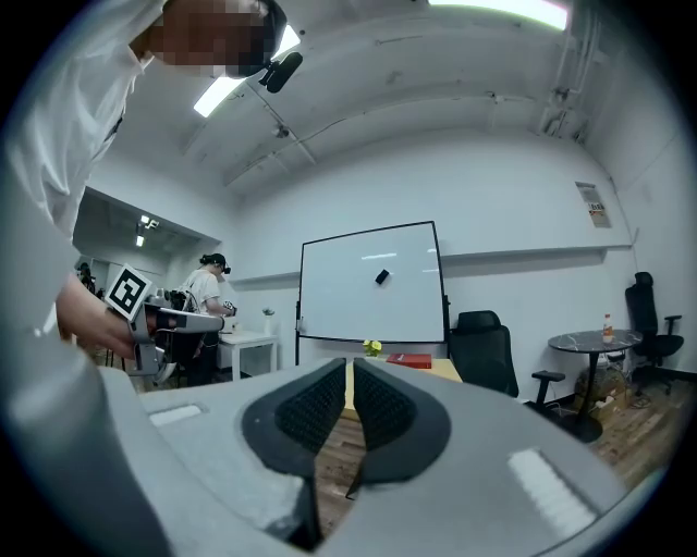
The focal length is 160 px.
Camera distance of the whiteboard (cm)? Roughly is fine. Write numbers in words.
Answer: One hundred twenty-five centimetres
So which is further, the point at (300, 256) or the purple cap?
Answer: No purple cap in this image
